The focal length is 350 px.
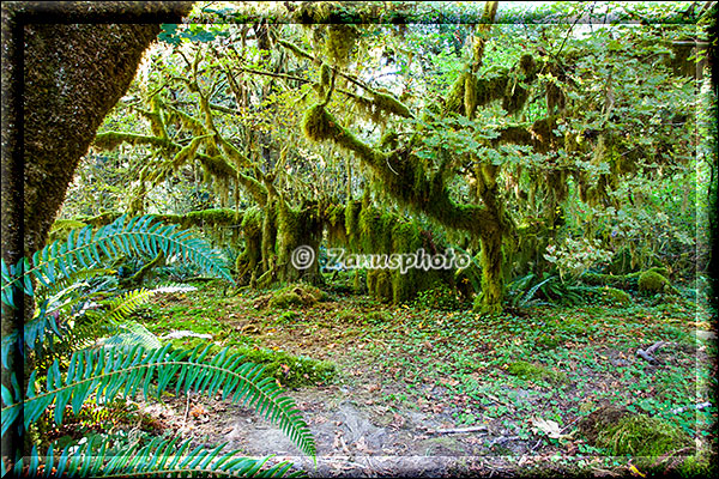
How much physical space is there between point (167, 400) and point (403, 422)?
5.16 ft

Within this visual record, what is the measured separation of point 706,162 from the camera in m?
2.89

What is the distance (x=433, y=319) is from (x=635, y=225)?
2.73m

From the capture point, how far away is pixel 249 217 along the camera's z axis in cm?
687

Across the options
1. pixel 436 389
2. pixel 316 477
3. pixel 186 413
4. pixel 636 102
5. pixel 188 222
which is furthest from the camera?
pixel 188 222

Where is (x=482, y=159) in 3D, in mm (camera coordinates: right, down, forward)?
(1405, -912, 4035)

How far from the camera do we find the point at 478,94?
4.71 meters

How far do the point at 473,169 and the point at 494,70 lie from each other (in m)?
1.29

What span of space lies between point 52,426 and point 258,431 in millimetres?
973

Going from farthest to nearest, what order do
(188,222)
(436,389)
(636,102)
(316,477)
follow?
(188,222), (636,102), (436,389), (316,477)

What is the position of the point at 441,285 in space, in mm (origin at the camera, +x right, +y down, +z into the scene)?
(1392, 782, 5980)

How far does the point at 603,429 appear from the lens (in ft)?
7.29

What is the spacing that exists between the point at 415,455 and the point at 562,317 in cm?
379

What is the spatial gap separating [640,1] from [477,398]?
358 centimetres

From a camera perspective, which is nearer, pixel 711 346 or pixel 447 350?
pixel 711 346

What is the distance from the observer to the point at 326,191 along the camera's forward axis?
24.0 ft

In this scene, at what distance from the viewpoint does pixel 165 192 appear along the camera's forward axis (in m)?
7.73

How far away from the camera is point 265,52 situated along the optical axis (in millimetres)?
4250

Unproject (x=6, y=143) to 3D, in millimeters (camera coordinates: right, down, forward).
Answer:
(-1287, -352, 1286)

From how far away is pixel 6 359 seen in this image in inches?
47.8

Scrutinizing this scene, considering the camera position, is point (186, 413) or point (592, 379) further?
point (592, 379)

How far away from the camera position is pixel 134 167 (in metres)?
6.70

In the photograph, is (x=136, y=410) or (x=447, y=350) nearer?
(x=136, y=410)
